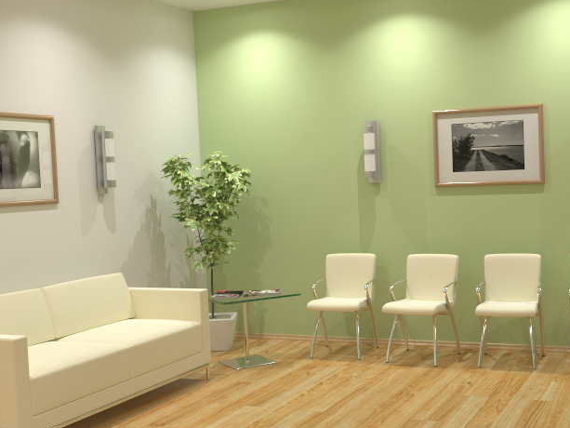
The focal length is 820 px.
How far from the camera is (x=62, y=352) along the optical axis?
5603 mm

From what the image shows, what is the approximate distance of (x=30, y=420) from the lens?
16.6ft

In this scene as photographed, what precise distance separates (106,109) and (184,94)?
48.3 inches

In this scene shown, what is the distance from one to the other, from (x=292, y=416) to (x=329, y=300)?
6.26 feet

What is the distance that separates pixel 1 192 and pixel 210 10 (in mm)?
3194

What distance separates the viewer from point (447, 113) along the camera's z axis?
7.39 metres

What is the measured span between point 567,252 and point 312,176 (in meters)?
2.53

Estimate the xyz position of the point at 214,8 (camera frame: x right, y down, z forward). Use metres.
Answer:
(-0.71, -2.07, 8.45)

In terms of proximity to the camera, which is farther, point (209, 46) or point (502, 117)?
point (209, 46)

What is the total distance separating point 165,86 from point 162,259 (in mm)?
1665

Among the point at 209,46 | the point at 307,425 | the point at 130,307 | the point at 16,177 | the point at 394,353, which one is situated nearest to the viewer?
the point at 307,425

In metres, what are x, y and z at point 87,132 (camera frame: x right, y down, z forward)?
(-1.65, -0.68, 7.13)

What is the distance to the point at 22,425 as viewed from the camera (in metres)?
4.99

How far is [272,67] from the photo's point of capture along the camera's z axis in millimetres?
8193

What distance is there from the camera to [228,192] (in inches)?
312

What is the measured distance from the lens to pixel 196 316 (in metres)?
6.71

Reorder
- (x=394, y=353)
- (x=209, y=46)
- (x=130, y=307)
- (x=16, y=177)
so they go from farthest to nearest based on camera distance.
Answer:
1. (x=209, y=46)
2. (x=394, y=353)
3. (x=130, y=307)
4. (x=16, y=177)

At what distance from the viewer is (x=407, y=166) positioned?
7.61 meters

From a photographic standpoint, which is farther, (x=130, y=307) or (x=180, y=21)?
(x=180, y=21)

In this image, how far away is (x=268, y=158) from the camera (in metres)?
8.28

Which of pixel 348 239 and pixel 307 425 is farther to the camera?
pixel 348 239

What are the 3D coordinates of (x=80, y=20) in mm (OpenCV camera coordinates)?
(-1697, -1609, 7076)

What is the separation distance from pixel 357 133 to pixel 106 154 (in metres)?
2.31
